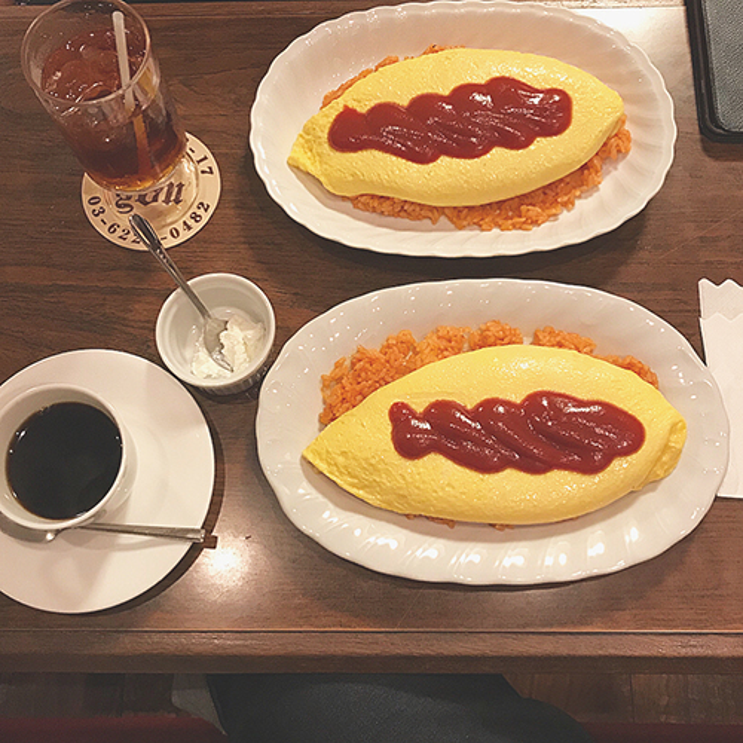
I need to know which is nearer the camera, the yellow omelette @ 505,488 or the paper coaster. The yellow omelette
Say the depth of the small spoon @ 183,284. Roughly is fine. 0.60m
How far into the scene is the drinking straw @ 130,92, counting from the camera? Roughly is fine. 0.58m
